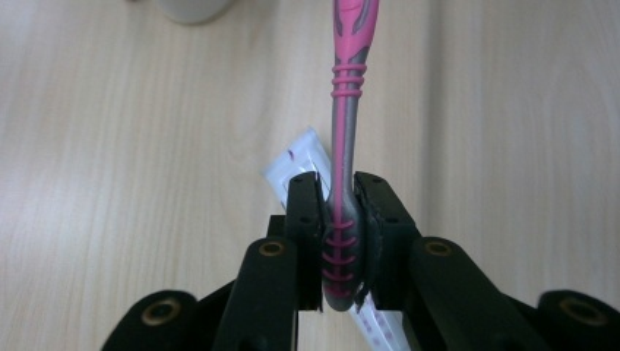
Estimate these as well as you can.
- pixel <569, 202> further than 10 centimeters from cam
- yes
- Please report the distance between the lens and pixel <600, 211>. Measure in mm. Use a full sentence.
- Looking through the camera, pixel <600, 211> is about 158 millimeters away.
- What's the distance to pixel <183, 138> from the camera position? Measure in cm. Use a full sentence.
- The camera sees pixel <183, 138> at a depth of 22.3 centimeters.
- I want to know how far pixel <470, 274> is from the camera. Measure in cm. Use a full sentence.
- Measured from the camera, pixel <470, 274> is 6.2 centimeters away.
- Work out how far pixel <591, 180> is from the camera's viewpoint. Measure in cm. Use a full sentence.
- Along the camera's viewing axis, pixel <591, 180> is 16.1 centimeters out.
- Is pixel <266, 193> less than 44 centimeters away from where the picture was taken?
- yes
